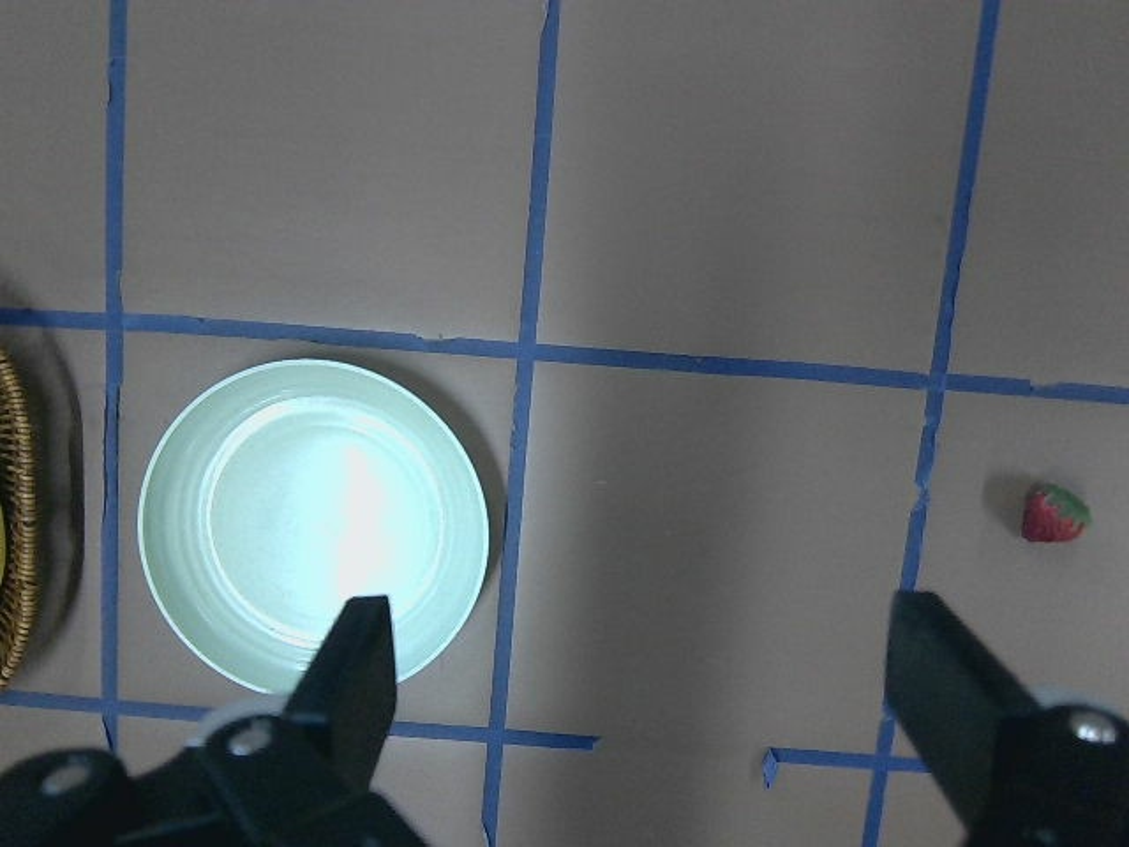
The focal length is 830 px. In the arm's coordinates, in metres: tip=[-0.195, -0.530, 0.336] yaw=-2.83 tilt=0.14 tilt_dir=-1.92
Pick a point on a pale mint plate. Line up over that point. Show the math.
Pale mint plate: pixel (314, 524)
Going straight down, the gripper lands at: (563, 434)
Gap right in the image ≈ -0.145 m
Gap up in the image ≈ -0.051 m
Image right, in the arm's axes = (cos(yaw), sin(yaw)) = (cos(-2.83), sin(-2.83)) = (-0.952, -0.307)
Image up, in the arm's axes = (-sin(yaw), cos(yaw)) = (0.307, -0.952)
Move = gap right * image right + gap up * image up = -0.145 * (-0.952, -0.307) + (-0.051) * (0.307, -0.952) = (0.122, 0.093) m
Target = tip + move = (-0.195, -0.530) + (0.122, 0.093) = (-0.073, -0.437) m
Length of the move = sqrt(0.122^2 + 0.093^2) = 0.153 m
Lined up before the move (within 0.02 m)? 0.153 >= 0.02, so no
